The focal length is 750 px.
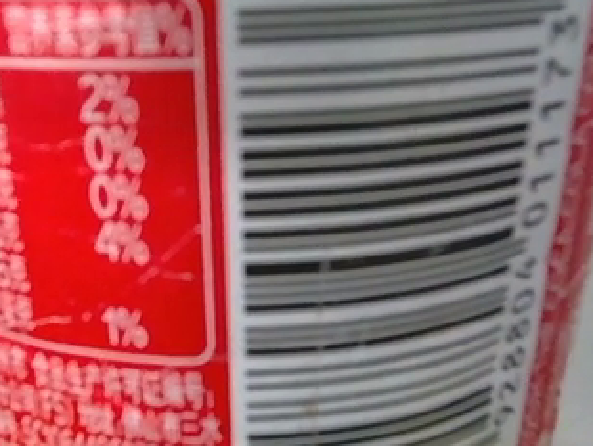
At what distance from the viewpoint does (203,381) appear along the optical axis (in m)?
0.050

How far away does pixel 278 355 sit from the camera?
0.051 metres

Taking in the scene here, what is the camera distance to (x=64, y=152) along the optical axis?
0.151 feet

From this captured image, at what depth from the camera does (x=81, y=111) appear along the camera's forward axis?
4.5cm

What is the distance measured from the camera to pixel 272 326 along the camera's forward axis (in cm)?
5.0

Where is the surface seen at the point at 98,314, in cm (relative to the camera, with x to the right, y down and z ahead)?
(-1.3, 0.6, 4.9)

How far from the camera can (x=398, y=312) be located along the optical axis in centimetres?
5.2

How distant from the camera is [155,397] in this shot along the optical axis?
5.1cm

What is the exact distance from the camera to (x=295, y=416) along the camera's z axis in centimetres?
5.2

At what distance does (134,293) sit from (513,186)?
27 millimetres

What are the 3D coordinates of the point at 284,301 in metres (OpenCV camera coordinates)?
(-0.001, 0.005, 0.050)

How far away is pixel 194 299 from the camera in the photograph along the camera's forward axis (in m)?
0.049

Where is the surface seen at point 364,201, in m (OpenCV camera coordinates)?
(0.004, -0.001, 0.049)

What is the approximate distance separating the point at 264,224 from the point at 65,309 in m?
0.015
